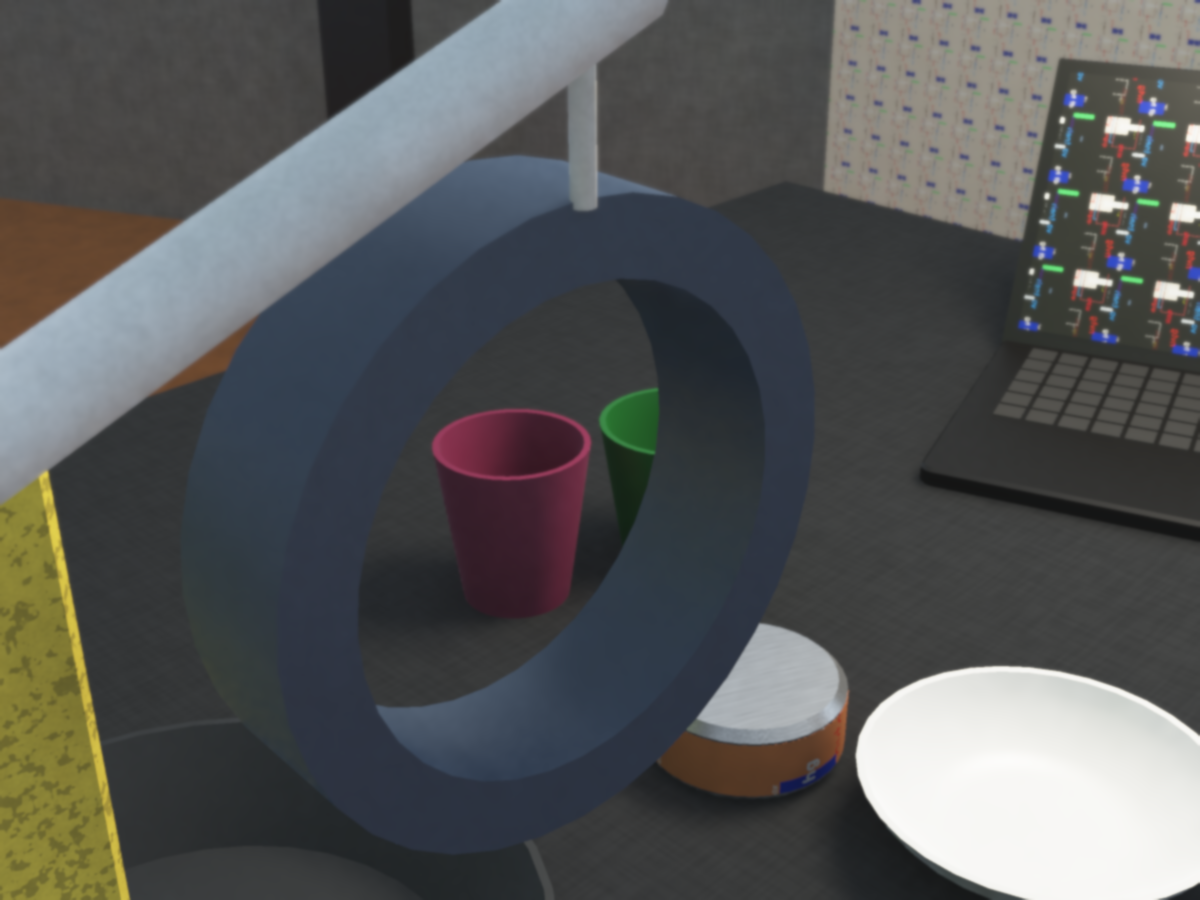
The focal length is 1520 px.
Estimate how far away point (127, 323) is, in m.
0.15
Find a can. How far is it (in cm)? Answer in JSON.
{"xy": [766, 722], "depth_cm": 60.4}
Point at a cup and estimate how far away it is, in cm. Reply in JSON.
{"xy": [517, 513], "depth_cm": 70.1}
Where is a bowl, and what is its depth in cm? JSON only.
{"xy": [1037, 785], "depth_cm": 61.6}
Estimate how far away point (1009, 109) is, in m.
2.23
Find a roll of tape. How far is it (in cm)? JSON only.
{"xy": [348, 426], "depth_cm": 18.1}
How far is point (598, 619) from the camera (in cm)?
25.6
